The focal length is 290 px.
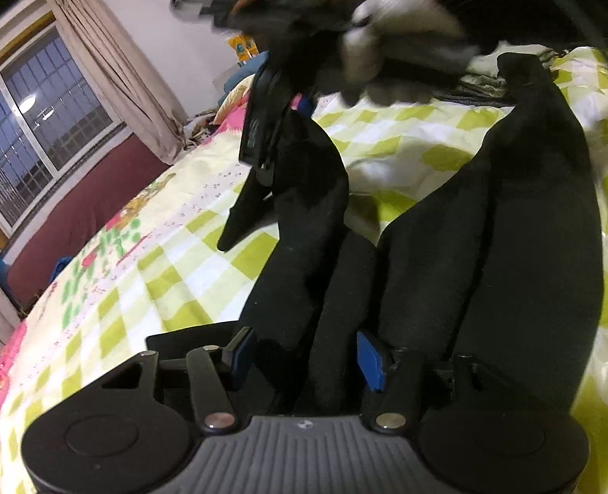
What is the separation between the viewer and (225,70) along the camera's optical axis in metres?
1.953

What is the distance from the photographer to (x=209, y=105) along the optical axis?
2.036m

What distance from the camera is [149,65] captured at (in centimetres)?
165.4

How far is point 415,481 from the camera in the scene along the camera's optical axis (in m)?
0.036

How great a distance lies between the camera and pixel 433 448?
0.145 feet

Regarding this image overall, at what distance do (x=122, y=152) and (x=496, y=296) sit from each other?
2176 millimetres

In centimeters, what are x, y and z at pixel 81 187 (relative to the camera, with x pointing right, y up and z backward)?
(-154.7, 44.7, -156.3)

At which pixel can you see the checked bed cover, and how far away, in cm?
(146,269), 41.5 cm

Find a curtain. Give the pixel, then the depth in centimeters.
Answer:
(119, 74), 146.5 centimeters

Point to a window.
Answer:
(41,124)

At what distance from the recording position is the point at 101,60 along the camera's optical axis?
1352 mm

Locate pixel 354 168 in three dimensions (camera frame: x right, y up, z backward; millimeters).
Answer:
(62, 96, -344)

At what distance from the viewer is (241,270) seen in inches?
11.62

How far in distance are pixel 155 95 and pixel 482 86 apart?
2117 mm

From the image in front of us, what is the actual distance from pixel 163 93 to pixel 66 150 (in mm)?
875

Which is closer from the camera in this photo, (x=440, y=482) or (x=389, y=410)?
(x=440, y=482)

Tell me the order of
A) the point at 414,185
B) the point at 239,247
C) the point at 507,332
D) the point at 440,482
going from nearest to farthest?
the point at 440,482 < the point at 507,332 < the point at 414,185 < the point at 239,247

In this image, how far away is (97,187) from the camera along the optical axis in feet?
5.306

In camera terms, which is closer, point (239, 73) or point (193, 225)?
point (193, 225)

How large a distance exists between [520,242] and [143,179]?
6.875ft
